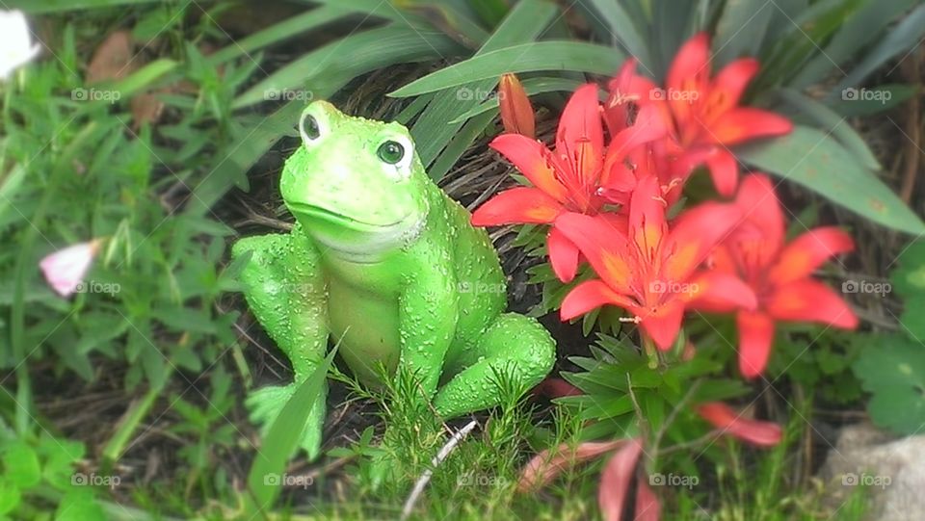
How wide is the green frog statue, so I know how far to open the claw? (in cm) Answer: 18.7 centimeters
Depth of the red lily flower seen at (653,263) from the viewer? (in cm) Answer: 101.1 centimeters
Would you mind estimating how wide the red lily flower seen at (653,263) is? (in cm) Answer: 10.5 centimeters
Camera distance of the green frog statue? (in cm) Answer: 104.2 centimeters
